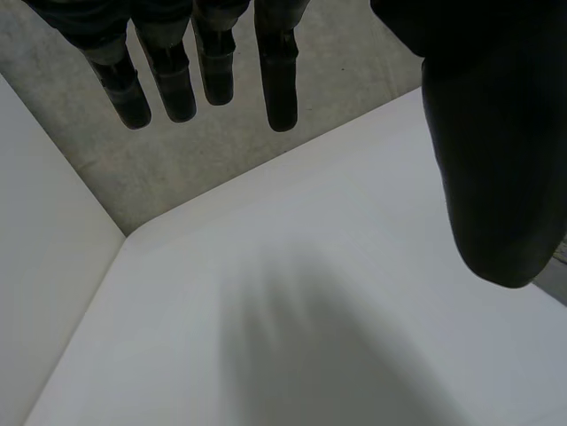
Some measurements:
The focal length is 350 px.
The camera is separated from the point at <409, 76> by 24.5 in.
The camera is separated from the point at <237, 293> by 12.8 in.
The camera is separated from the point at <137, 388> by 10.7 in.
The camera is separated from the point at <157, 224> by 23.9 in.
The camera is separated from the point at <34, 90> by 21.1 in.
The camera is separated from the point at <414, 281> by 9.8 in.
